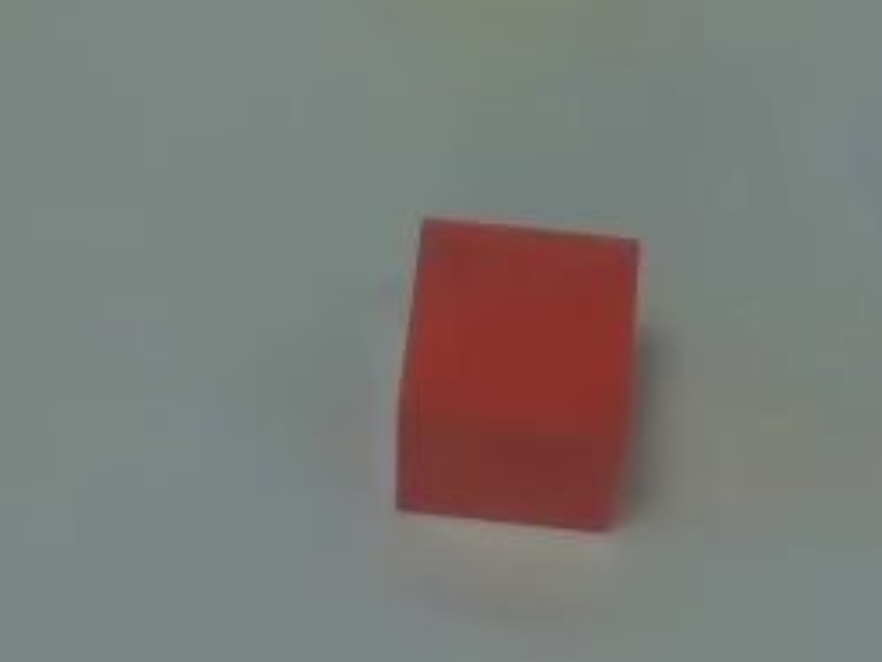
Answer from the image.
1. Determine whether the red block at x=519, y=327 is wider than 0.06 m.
no
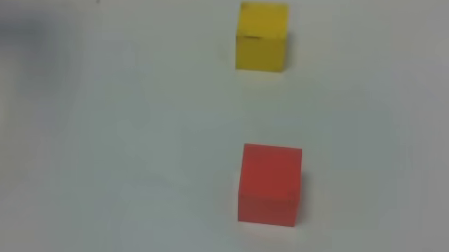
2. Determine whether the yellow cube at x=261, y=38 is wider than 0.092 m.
no
